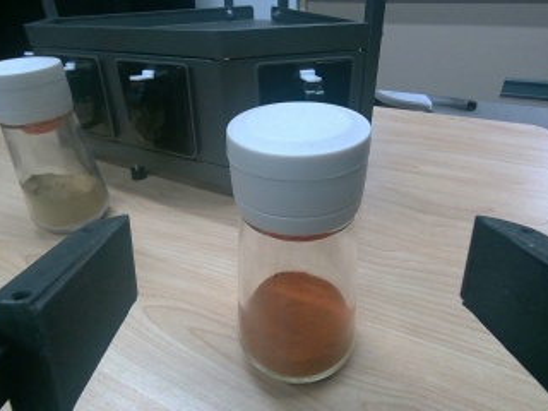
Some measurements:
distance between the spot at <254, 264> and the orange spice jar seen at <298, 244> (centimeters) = 2.5
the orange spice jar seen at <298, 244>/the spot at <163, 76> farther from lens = spot at <163, 76>
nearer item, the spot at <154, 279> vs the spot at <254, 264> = spot at <254, 264>
